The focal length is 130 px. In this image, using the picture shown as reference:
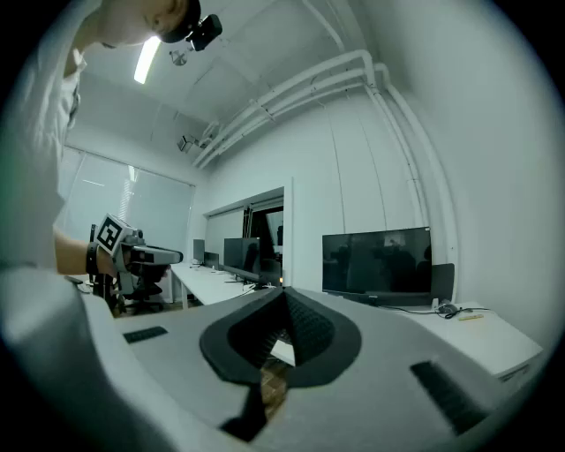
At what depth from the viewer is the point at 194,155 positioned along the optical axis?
253.5cm

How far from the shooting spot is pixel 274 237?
1715 millimetres

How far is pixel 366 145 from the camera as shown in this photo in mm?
916

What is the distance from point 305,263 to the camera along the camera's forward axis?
1.096 m

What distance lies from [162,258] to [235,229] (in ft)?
6.395

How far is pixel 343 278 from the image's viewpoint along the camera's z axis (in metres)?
0.710

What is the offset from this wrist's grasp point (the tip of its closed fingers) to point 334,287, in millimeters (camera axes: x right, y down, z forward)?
(322, 337, 625)

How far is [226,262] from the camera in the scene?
1414mm

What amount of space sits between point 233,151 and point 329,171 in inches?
82.26

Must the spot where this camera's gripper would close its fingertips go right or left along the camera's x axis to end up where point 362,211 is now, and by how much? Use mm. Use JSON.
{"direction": "right", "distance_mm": 596}

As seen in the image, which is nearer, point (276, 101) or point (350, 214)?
point (350, 214)

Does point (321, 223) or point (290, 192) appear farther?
point (290, 192)

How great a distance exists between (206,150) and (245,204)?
140.5 centimetres

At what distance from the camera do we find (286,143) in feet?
4.885

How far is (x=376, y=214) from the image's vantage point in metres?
0.826

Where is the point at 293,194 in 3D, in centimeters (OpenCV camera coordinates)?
(11.2, -28.2, 129.8)

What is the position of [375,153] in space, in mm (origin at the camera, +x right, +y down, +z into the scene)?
(748, -561, 867)

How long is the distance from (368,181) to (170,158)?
3.394 m

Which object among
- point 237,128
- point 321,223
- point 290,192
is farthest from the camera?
point 237,128

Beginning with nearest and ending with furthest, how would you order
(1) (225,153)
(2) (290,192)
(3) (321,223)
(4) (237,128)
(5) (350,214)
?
(5) (350,214) < (3) (321,223) < (2) (290,192) < (4) (237,128) < (1) (225,153)

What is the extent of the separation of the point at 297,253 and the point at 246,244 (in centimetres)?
46.6

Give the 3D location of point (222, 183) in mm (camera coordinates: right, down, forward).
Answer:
(-1149, -764, 2365)

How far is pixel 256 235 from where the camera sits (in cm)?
192.3

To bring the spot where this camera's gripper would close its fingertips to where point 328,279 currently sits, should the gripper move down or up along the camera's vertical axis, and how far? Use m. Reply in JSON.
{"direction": "down", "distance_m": 0.295}

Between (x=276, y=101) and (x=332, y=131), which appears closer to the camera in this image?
(x=332, y=131)

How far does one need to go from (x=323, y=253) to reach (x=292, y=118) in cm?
174.6

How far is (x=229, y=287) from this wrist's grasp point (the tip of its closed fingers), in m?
1.248
